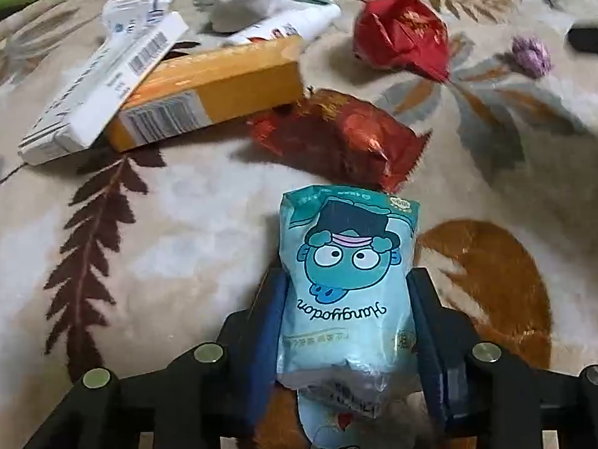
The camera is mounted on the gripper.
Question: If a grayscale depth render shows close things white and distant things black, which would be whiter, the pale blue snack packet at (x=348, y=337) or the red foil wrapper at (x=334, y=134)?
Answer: The pale blue snack packet

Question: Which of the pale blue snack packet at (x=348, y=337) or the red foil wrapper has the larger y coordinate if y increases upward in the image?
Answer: The red foil wrapper

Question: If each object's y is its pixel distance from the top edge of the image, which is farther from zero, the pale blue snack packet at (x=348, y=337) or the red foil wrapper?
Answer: The pale blue snack packet

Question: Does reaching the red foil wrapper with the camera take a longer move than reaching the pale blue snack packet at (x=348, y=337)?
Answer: Yes

